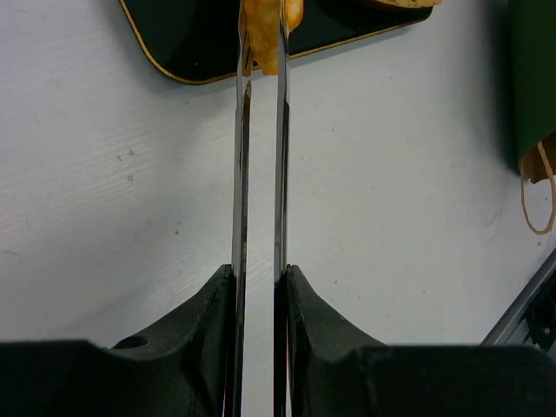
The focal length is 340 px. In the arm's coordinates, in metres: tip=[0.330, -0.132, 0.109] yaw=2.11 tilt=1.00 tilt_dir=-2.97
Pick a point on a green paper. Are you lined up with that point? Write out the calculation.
Green paper: at (533, 16)
Going straight down, the gripper lands at: (199, 253)
Error right in the picture ≈ 0.346 m
Error up in the picture ≈ 0.252 m
Picture right, in the arm's axes = (cos(yaw), sin(yaw)) = (cos(2.11), sin(2.11)) = (-0.513, 0.858)
Picture up, in the arm's axes = (-sin(yaw), cos(yaw)) = (-0.858, -0.513)
Move = error right × picture right + error up × picture up = 0.346 × (-0.513, 0.858) + 0.252 × (-0.858, -0.513) = (-0.394, 0.168) m
Goal = tip + move = (0.330, -0.132) + (-0.394, 0.168) = (-0.064, 0.036) m
Distance to move = √((-0.394)² + 0.168²) = 0.428 m
Lined up (within 0.02 m)? 0.428 ≥ 0.02, so no
